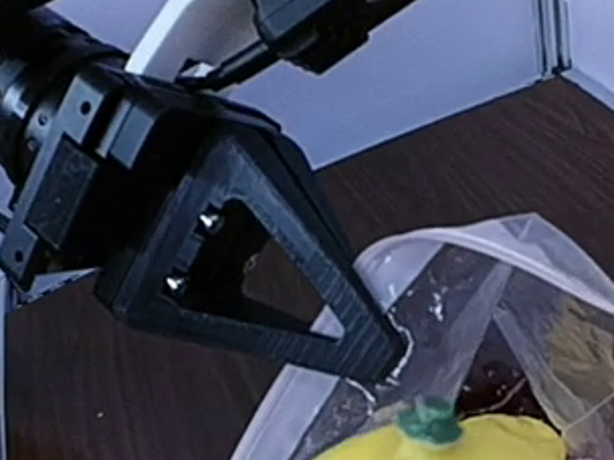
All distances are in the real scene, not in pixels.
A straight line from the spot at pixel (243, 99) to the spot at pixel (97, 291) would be 55.1cm long.
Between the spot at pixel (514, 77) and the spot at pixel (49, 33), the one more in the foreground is the spot at pixel (49, 33).
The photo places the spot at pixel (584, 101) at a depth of 71.7cm.
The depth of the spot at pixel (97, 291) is 19.7cm.
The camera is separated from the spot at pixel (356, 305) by 18.3cm.
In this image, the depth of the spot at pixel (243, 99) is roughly 72.5cm.
